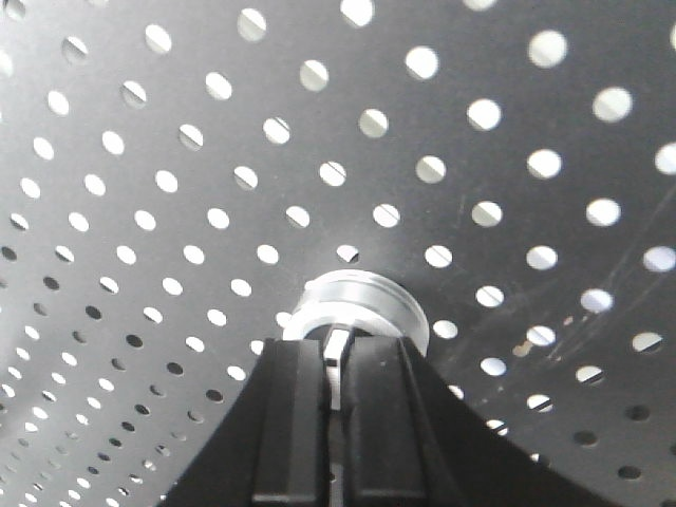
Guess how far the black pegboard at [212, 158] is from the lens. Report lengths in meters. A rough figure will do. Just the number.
0.14

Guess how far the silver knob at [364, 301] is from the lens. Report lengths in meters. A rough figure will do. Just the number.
0.13

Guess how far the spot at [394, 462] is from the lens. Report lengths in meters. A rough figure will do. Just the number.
0.07

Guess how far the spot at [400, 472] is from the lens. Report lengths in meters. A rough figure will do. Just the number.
0.07

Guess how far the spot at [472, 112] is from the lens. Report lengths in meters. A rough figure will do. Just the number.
0.12

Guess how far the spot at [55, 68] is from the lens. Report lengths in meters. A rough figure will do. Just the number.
0.14

